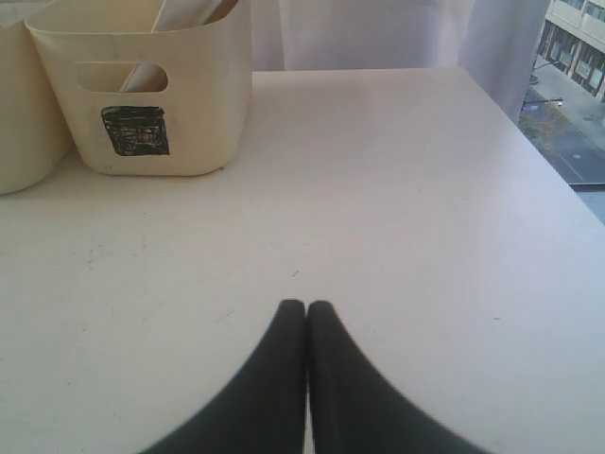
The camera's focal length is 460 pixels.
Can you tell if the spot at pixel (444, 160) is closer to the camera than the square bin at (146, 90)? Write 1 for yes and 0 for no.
0
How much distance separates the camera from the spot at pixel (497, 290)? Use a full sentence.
The distance from the camera to the spot at pixel (497, 290) is 35.3 centimetres.
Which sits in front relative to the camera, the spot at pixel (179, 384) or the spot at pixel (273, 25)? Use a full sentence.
Comparing how far the spot at pixel (179, 384) and the spot at pixel (273, 25) are from the camera, the nearer is the spot at pixel (179, 384).
